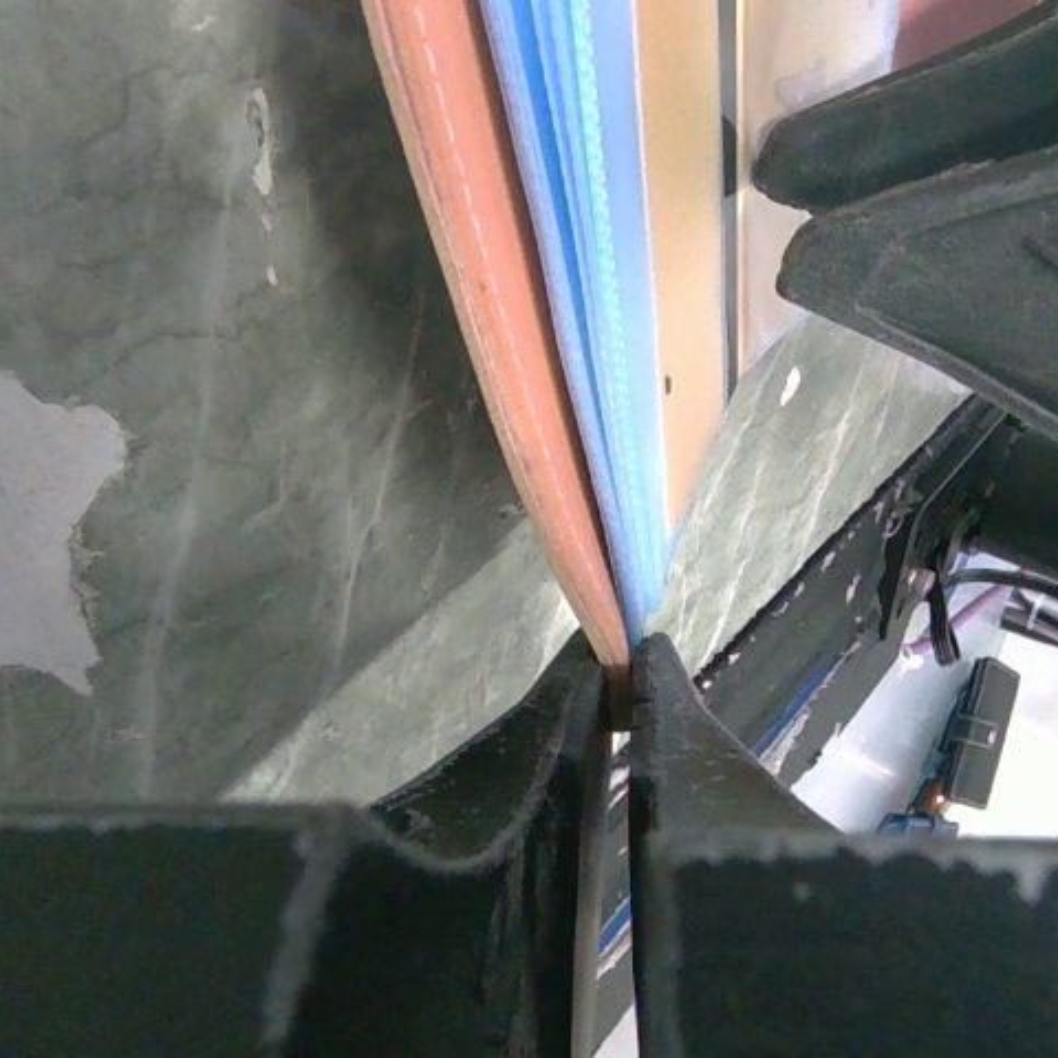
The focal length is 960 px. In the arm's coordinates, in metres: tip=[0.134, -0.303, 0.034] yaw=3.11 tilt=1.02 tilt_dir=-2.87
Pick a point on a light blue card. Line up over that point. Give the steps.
Light blue card: at (583, 265)
Where the gripper would land: (483, 580)
Gap right in the image ≈ -0.014 m (measured in the arm's xy plane; from this camera angle, the point appears right of the landing spot)
Gap up in the image ≈ 0.067 m
Image right, in the arm's axes = (cos(yaw), sin(yaw)) = (cos(3.11), sin(3.11)) = (-1.000, 0.032)
Image up, in the arm's axes = (-sin(yaw), cos(yaw)) = (-0.032, -1.000)
Move = gap right × image right + gap up × image up = -0.014 × (-1.000, 0.032) + 0.067 × (-0.032, -1.000) = (0.012, -0.067) m
Target = tip + move = (0.134, -0.303) + (0.012, -0.067) = (0.146, -0.370) m
Distance to move = √(0.012² + (-0.067)²) = 0.068 m
Lined up before the move (within 0.02 m)? 0.068 ≥ 0.02, so no
